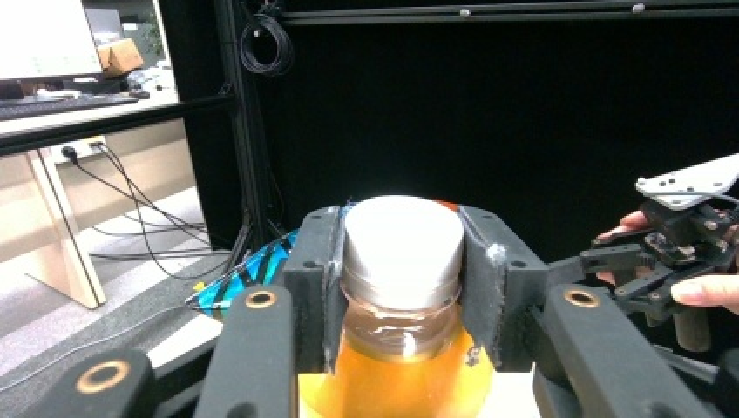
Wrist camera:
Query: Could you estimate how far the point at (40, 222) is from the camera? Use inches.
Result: about 50.1 inches
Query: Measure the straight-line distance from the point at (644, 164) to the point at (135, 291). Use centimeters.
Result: about 185.5 centimeters
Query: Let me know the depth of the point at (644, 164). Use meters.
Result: about 0.937 meters
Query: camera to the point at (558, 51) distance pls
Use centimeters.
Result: about 92.4 centimeters
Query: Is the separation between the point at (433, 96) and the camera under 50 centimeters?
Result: no
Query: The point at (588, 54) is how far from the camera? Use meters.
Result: about 0.902 meters
